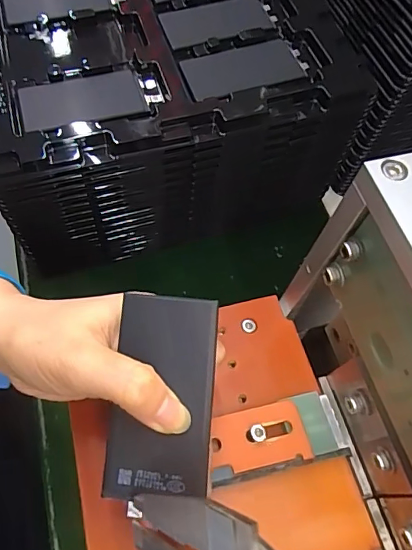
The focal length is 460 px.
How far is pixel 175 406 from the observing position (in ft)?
0.657

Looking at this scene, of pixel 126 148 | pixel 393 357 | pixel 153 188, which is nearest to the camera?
pixel 393 357

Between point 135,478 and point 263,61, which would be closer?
point 135,478

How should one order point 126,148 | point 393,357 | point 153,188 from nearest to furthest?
point 393,357 < point 126,148 < point 153,188

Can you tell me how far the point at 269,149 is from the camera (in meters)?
0.337

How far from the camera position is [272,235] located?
0.434 meters

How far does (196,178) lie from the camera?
340mm

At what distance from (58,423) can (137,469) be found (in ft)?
0.607

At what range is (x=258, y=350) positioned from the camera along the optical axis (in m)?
0.286

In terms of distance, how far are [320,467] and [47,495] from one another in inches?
7.98

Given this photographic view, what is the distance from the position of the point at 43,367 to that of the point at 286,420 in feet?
0.430

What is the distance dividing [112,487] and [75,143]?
0.200 m

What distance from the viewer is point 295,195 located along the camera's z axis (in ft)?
1.312

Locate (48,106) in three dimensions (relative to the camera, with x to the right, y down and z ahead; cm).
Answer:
(-11.7, -12.5, 32.4)

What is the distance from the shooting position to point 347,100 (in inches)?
12.59

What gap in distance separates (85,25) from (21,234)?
17.5cm

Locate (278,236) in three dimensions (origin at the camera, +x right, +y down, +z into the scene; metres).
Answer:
(0.066, -0.037, 0.436)

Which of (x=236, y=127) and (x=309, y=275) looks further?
(x=236, y=127)

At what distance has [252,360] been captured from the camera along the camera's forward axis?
0.283m

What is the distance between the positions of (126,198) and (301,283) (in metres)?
0.145

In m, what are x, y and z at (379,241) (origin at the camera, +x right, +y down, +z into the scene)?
(0.071, -0.015, 0.200)

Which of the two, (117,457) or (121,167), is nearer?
(117,457)

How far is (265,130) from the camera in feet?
1.033
